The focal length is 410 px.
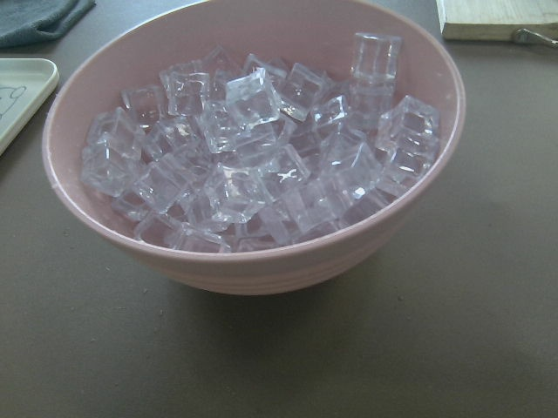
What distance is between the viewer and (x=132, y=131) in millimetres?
232

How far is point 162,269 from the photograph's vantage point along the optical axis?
0.163 m

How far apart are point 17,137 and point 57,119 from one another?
0.182m

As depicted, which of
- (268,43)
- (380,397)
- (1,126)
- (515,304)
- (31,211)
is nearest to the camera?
(380,397)

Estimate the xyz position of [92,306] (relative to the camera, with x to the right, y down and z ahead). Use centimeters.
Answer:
(-11.0, 5.6, 24.0)

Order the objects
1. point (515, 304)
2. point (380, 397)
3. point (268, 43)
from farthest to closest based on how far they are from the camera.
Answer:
point (268, 43) → point (515, 304) → point (380, 397)

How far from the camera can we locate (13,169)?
0.318 meters

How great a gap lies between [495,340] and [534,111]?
0.194m

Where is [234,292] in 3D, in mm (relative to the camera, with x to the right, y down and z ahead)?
(-19, 35, 176)

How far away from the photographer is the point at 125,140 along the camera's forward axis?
22.4 centimetres

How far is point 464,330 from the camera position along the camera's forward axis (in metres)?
0.213

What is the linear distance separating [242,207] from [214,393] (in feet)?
0.310

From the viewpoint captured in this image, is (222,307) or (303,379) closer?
(303,379)

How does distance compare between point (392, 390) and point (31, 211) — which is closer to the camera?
point (392, 390)

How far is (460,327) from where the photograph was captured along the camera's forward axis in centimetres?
21.4

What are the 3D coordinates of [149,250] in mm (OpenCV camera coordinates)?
(-46, 14, 142)

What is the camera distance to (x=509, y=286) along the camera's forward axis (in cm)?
22.6

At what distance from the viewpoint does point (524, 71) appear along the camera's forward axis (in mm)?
339

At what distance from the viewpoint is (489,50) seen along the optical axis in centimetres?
36.0

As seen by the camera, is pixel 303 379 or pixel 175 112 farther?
pixel 175 112

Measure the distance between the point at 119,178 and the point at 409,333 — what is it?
0.173 m

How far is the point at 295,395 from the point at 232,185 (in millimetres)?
109
